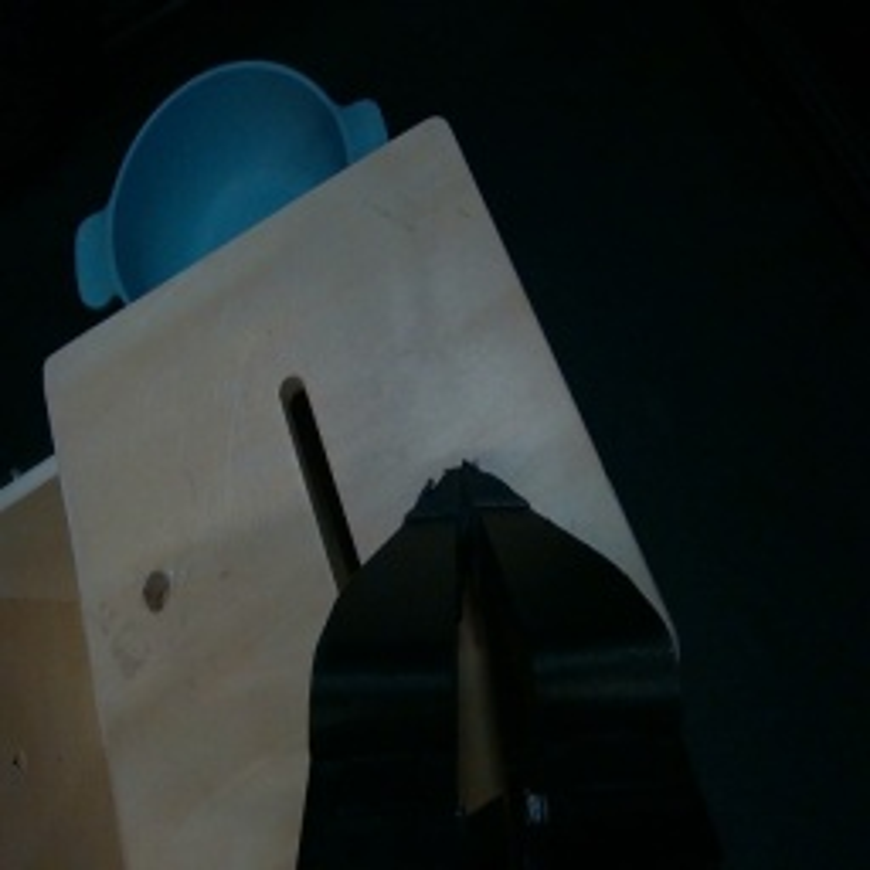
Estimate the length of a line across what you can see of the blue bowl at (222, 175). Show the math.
Actual size ≈ 13.0 cm
Edge pixels: (76, 244), (320, 90)
Size in pixels = √((320 - 76)² + (244 - 90)²) = 289 px
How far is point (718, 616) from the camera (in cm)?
22.6
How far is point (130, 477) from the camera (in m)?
0.161
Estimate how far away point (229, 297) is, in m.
0.169
